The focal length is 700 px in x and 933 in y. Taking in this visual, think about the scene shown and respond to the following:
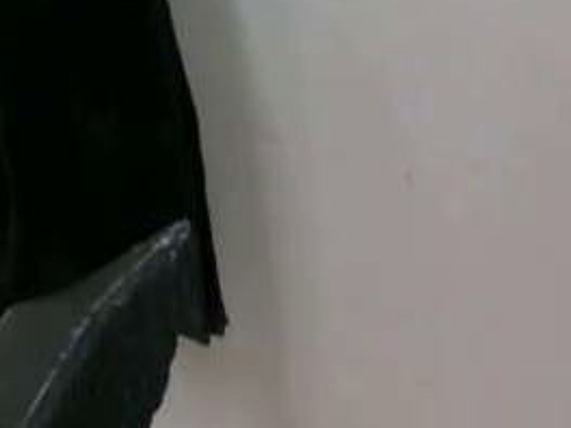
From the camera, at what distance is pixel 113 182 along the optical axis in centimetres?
50.9

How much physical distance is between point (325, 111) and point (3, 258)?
0.803 ft

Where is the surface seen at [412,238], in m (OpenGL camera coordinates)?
(0.096, -0.014, -0.521)

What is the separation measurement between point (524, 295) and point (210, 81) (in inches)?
10.32

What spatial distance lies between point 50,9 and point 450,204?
0.933 ft

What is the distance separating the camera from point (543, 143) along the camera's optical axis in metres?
0.476

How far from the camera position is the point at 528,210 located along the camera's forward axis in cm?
48.9

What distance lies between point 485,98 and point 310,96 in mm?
127

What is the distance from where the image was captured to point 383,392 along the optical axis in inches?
21.88

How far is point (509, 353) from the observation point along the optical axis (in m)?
0.518

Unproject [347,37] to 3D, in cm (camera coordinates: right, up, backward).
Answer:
(4.5, 9.4, -49.8)

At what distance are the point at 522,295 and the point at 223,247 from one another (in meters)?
0.233

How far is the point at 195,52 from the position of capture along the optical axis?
53.6 centimetres

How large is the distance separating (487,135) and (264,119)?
6.46 inches

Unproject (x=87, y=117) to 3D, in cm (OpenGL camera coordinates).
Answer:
(-12.8, 4.8, -50.2)

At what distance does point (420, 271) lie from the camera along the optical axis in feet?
1.722

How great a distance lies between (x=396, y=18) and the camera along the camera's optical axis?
1.591ft

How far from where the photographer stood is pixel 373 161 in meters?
0.515
